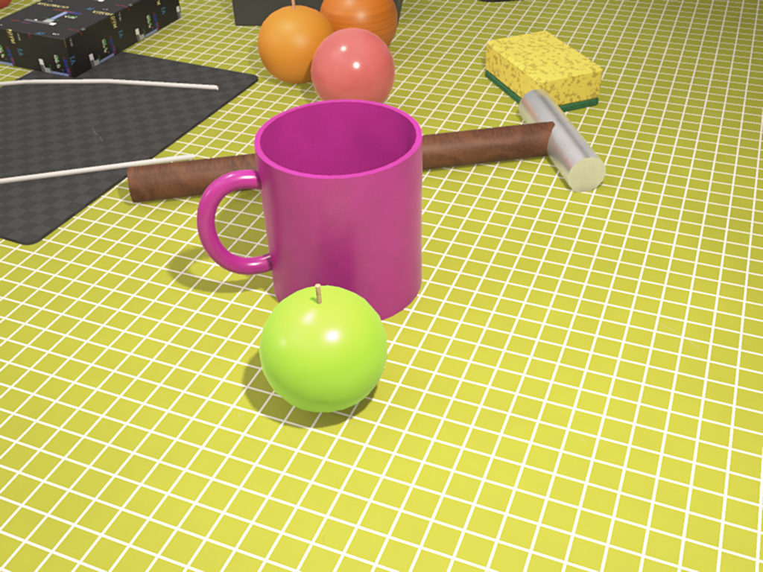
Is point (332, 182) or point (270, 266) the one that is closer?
point (332, 182)

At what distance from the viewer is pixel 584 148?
558 mm

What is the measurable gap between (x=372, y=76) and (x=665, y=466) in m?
0.373

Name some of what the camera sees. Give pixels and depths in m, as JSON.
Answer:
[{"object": "sponge", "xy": [543, 70], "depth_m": 0.648}]

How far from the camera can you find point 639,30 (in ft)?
2.600

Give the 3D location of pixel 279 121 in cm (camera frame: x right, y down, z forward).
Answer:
(-5.6, -9.1, 45.8)

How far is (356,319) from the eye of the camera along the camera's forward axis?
1.255 feet

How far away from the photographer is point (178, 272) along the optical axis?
0.505 m

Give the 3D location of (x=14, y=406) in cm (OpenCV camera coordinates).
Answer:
(-18.6, 6.1, 41.8)

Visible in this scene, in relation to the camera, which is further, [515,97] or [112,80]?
[112,80]

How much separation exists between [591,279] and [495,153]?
13.9 centimetres

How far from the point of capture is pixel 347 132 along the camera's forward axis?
48.1 cm

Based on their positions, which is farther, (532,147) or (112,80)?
(112,80)

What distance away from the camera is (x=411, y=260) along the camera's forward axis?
1.500ft

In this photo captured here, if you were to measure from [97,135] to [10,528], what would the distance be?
0.368 meters

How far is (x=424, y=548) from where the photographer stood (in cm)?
34.6

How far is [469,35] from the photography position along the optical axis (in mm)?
796

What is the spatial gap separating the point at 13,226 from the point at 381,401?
29.4 centimetres
